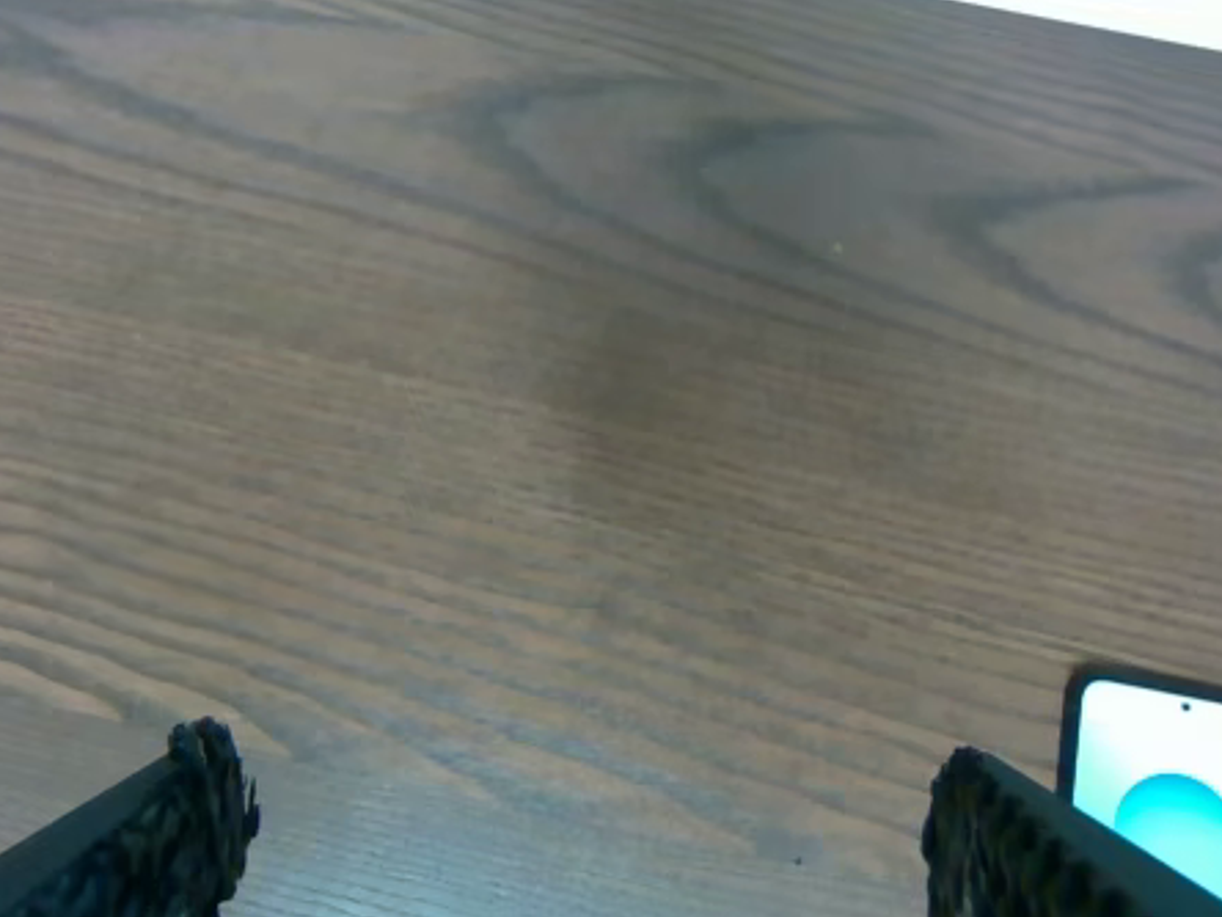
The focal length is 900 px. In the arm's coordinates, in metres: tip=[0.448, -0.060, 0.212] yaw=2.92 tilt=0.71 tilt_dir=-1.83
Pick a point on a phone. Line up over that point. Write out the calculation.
Phone: pixel (1176, 750)
Going straight down, the gripper lands at: (557, 745)
Gap right in the image ≈ 0.210 m
Gap up in the image ≈ 0.000 m
Image right, in the arm's axes = (cos(yaw), sin(yaw)) = (cos(2.92), sin(2.92)) = (-0.976, 0.220)
Image up, in the arm's axes = (-sin(yaw), cos(yaw)) = (-0.220, -0.976)
Move = gap right × image right + gap up × image up = 0.210 × (-0.976, 0.220) + 0.000 × (-0.220, -0.976) = (-0.205, 0.046) m
Goal = tip + move = (0.448, -0.060) + (-0.205, 0.046) = (0.243, -0.014) m
Length of the move = √((-0.205)² + 0.046²) = 0.210 m
Lined up before moving (within 0.02 m)? 0.210 ≥ 0.02, so no
